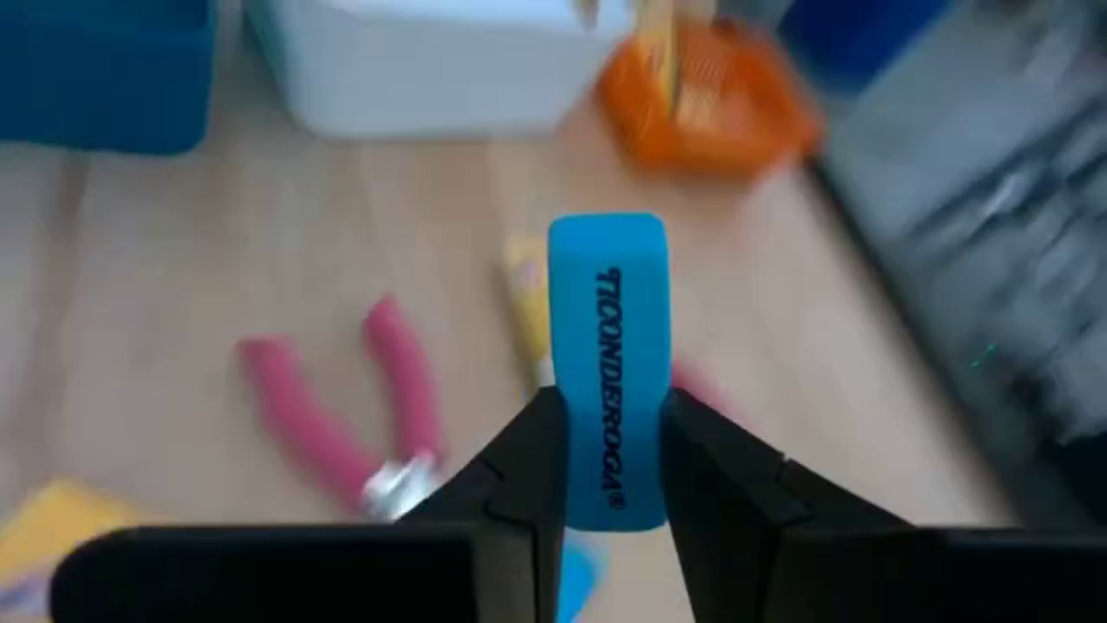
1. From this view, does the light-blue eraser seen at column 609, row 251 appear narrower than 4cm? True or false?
true
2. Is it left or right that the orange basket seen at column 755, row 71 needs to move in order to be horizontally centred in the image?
left
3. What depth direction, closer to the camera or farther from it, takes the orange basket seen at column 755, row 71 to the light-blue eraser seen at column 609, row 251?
closer
